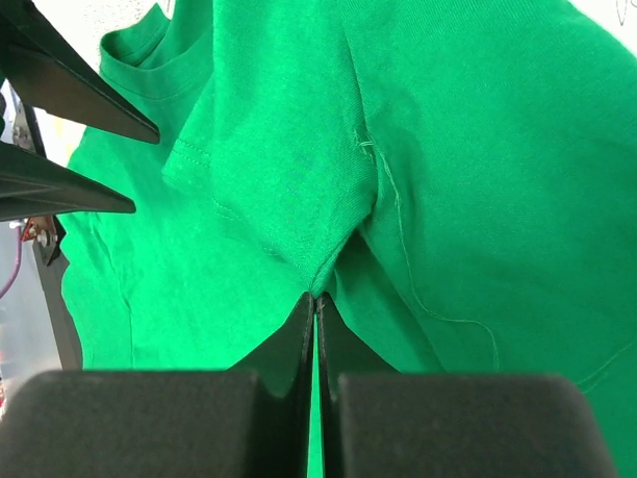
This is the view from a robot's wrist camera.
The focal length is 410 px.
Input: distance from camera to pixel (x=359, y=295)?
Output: I'd estimate 171 millimetres.
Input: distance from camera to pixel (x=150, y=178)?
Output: I'd estimate 286 millimetres.
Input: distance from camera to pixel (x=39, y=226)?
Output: I'd estimate 475 millimetres.
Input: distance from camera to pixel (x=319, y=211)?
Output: I'd estimate 160 millimetres.
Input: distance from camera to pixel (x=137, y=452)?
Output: I'd estimate 30 millimetres.
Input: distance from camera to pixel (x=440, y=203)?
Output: I'd estimate 141 millimetres.
